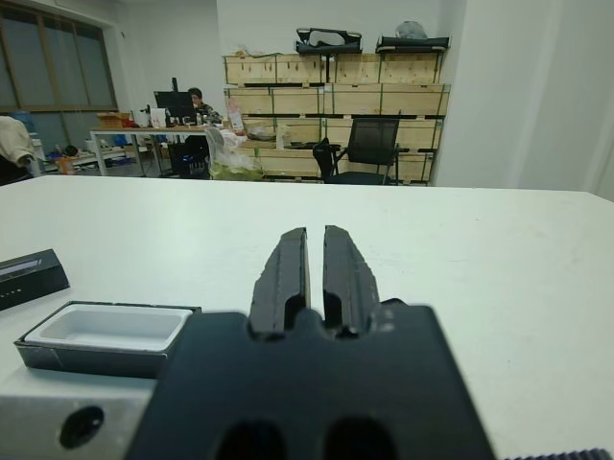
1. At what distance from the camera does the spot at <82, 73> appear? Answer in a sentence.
The depth of the spot at <82, 73> is 413.1 cm.
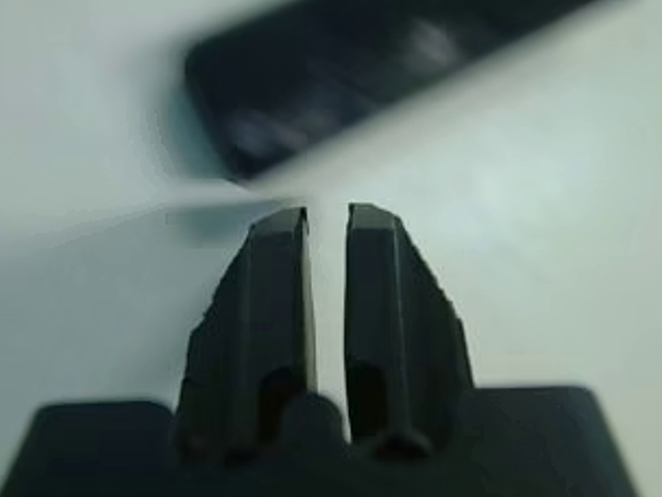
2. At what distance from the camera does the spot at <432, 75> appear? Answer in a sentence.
The depth of the spot at <432, 75> is 12.6 cm.
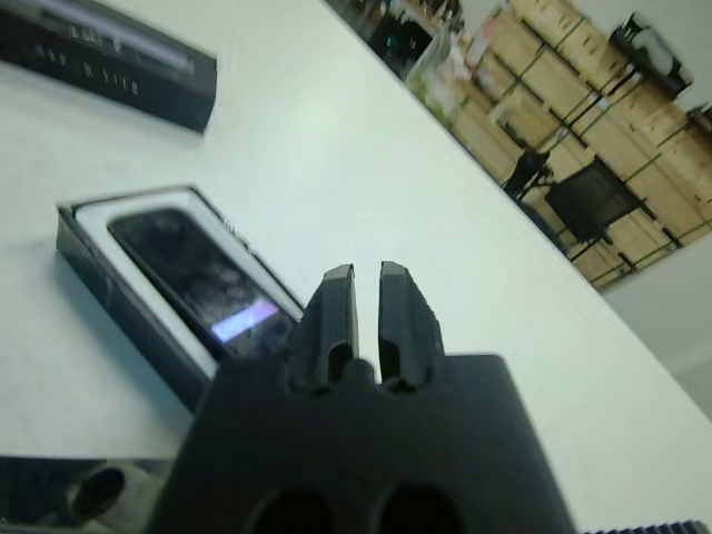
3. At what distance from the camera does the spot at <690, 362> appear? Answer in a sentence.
The depth of the spot at <690, 362> is 225.0 cm.
